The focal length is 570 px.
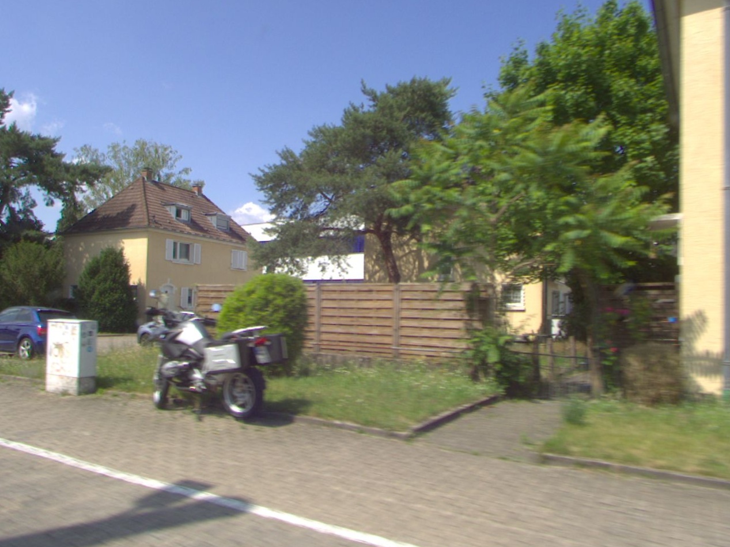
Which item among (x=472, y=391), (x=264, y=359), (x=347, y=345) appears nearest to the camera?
(x=264, y=359)

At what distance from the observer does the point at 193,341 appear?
6.90 meters

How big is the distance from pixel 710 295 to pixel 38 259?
30.4m

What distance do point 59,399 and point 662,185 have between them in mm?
14648

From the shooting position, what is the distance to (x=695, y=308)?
8.59m

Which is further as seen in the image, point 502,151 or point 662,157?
point 662,157

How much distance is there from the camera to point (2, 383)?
8.98 meters

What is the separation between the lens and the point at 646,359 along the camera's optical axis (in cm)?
807

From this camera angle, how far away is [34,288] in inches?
1142

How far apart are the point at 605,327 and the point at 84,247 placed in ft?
119

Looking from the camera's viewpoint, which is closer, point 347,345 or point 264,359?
point 264,359

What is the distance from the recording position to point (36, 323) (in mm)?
13702

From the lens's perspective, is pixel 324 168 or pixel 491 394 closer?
pixel 491 394

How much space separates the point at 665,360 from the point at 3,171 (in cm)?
3726

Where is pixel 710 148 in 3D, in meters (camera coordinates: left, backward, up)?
(-4.91, -8.65, 1.72)

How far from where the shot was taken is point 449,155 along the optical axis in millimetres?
9896

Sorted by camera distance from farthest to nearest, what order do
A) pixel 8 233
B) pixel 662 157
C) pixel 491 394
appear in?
pixel 8 233 > pixel 662 157 > pixel 491 394

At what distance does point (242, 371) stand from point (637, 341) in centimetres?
620

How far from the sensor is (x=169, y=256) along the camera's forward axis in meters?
35.9

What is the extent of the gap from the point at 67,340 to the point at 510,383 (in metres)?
7.15

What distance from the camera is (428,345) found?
1084cm

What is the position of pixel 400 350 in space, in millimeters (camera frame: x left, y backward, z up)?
(-652, -11071, -1447)

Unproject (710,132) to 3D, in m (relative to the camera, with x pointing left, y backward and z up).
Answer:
(-4.93, -8.68, 1.94)
